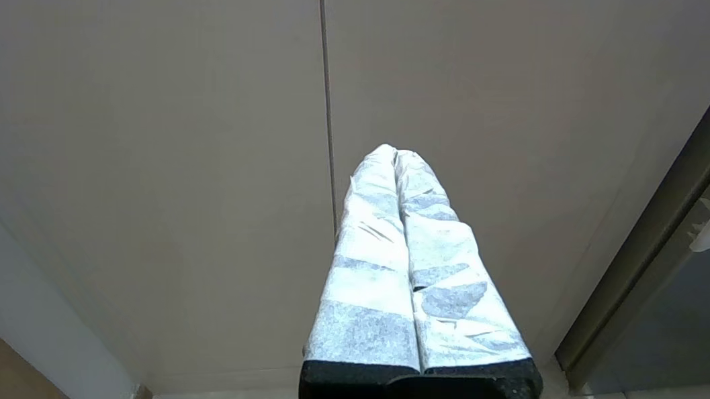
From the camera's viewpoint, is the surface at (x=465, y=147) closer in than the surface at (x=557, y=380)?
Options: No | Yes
Yes
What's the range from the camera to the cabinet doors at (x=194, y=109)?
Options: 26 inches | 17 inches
26 inches
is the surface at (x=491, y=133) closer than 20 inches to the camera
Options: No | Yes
No
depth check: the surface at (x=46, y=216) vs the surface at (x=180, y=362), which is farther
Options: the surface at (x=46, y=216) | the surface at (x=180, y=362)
the surface at (x=180, y=362)
